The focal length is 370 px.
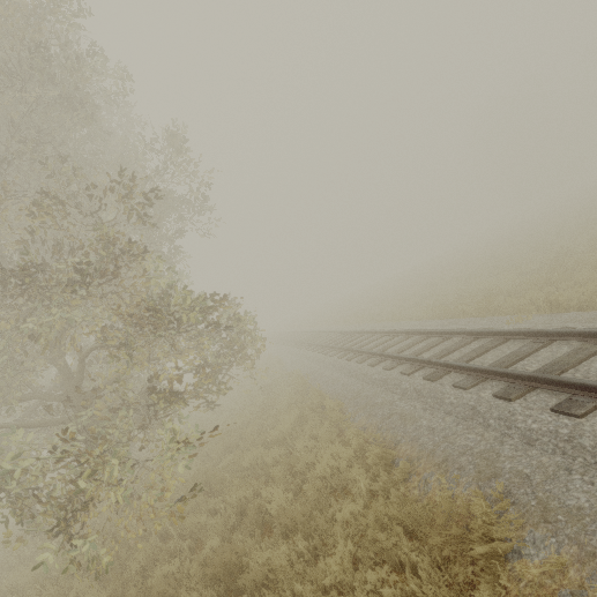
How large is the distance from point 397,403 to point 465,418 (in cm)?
197

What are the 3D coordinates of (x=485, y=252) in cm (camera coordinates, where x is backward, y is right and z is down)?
(-2813, 1366, -325)

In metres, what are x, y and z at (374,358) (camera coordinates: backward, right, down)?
(-11.83, 2.41, 1.96)

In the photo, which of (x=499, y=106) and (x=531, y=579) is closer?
(x=531, y=579)

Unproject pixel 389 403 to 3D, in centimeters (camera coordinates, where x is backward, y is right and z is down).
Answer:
(-807, 198, 233)

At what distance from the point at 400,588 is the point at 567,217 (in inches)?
1107

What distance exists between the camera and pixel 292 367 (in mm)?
18209

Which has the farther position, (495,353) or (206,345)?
(495,353)

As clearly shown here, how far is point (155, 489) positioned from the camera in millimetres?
6351

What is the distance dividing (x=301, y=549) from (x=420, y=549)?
1658mm

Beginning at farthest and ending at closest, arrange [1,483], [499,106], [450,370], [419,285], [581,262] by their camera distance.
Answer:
[499,106]
[419,285]
[581,262]
[450,370]
[1,483]

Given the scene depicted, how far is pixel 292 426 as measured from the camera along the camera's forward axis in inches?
387

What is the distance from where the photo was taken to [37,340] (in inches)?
236

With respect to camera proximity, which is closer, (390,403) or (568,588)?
(568,588)

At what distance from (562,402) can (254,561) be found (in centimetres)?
477

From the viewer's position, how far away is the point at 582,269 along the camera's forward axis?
11.9 m

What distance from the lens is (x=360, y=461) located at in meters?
6.87

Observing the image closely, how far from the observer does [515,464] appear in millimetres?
4495

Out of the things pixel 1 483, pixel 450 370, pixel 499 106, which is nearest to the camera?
pixel 1 483

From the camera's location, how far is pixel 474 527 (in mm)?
3775

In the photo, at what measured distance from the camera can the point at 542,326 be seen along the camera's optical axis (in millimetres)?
8207
